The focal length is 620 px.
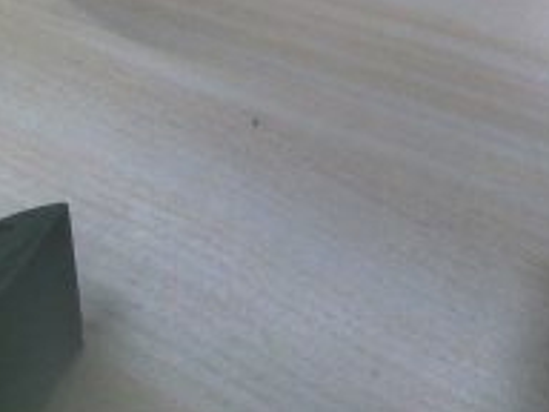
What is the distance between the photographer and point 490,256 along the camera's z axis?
110 millimetres

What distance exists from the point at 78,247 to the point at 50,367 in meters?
0.032

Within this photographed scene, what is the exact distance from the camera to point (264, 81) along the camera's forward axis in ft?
0.418

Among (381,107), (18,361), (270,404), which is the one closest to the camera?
(18,361)

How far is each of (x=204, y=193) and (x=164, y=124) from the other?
0.058 feet

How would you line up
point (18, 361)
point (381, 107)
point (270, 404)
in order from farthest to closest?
point (381, 107), point (270, 404), point (18, 361)

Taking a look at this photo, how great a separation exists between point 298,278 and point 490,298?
0.033 metres

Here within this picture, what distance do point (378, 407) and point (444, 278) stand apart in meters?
0.025

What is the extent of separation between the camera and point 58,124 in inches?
4.84

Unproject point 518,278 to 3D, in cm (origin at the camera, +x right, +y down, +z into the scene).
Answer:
(4.3, 1.3, 10.8)

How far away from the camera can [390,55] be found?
13.1 centimetres

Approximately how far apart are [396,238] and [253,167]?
1.17 inches

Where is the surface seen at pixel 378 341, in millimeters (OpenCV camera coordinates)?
(17, 22, 103)

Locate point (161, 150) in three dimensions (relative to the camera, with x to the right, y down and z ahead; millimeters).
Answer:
(-22, -11, 120)

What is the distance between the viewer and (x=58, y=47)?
13.2 cm

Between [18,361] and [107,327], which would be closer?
[18,361]

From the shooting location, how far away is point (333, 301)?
10.6cm

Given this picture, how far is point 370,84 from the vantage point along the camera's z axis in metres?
0.127

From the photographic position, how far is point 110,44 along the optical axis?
5.20 inches

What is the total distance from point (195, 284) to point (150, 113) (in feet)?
0.124

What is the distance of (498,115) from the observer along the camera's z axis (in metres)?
0.124

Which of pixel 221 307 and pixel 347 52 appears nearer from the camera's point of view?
pixel 221 307

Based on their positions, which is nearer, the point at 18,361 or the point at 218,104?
the point at 18,361
